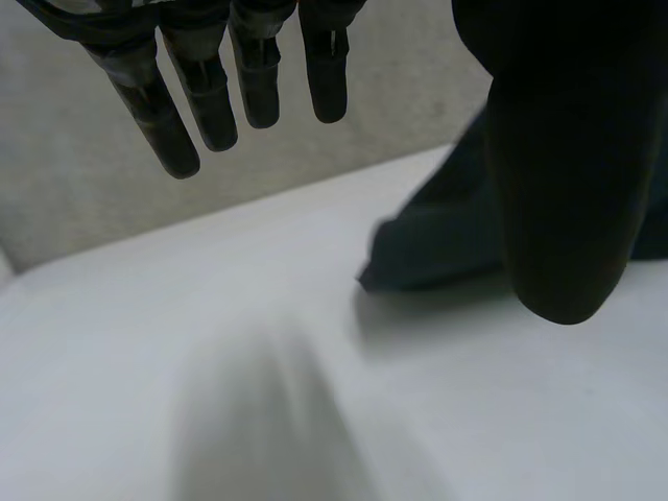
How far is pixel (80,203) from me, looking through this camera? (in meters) 0.646 meters from the camera.
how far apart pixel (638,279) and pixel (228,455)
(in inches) 11.4 inches
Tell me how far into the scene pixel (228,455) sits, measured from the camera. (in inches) The depth is 8.5 inches.
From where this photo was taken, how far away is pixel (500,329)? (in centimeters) 26.6 centimeters from the camera.
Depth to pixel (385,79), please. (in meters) 0.728 meters or so.
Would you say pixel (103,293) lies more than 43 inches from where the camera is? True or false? false
